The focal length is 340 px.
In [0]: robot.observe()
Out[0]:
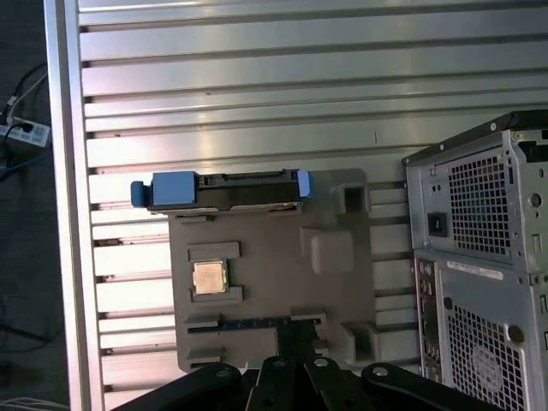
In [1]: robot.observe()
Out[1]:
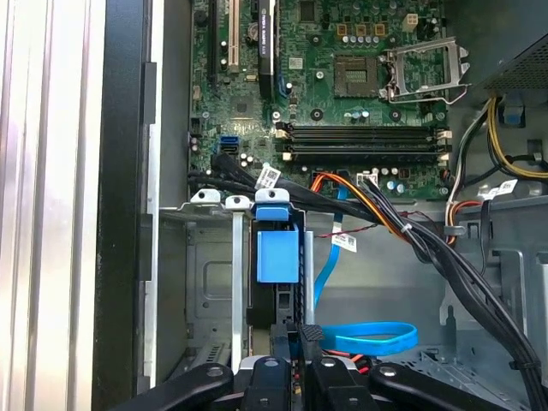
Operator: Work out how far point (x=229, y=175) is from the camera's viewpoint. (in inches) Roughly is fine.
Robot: 11 inches.
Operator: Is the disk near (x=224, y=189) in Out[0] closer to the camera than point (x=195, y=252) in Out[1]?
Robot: Yes.
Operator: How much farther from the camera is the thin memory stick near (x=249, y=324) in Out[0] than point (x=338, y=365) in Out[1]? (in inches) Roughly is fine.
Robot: 9 inches.
